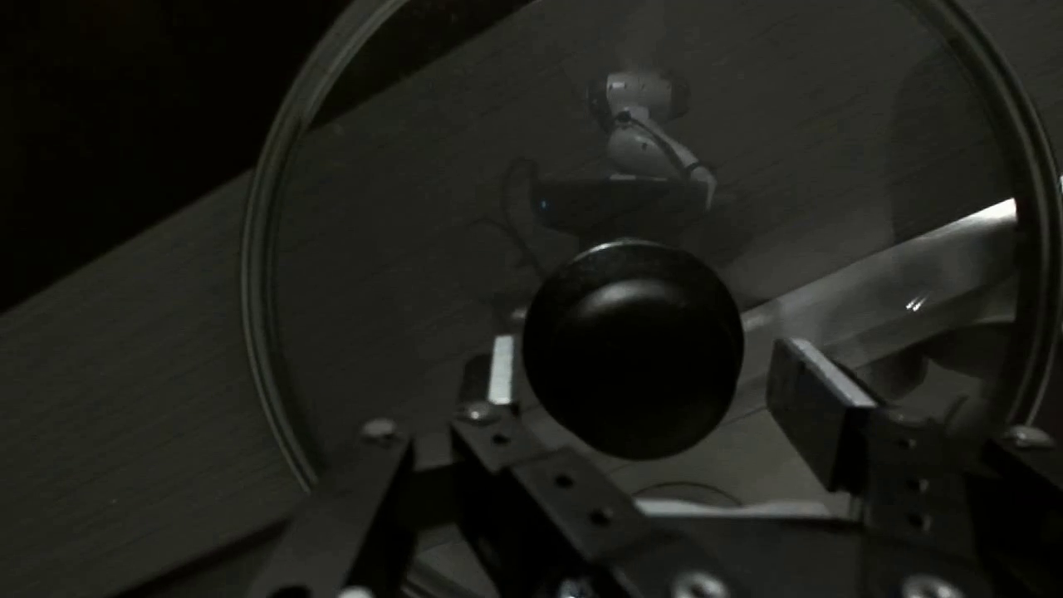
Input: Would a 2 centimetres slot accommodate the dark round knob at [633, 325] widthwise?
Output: No.
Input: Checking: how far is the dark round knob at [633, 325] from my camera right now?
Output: 14.6 centimetres.
